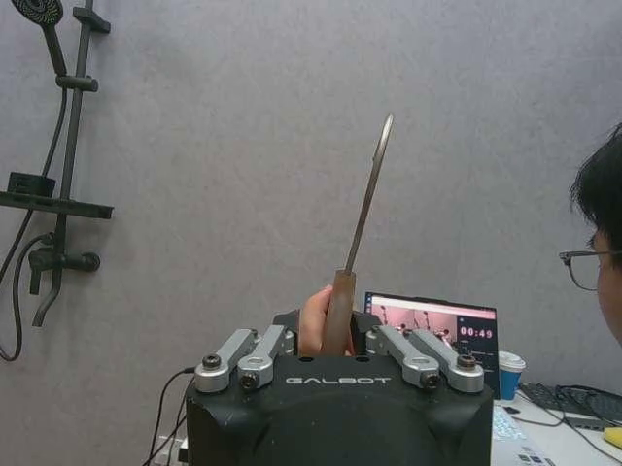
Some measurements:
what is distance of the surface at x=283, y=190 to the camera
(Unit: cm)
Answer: 114.9 cm
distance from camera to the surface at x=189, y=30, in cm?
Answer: 114.4 cm
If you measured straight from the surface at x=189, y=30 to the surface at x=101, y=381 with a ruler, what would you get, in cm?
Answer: 111.2 cm
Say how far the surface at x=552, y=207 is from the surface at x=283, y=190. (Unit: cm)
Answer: 81.2 cm
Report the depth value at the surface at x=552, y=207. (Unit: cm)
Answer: 113.8 cm
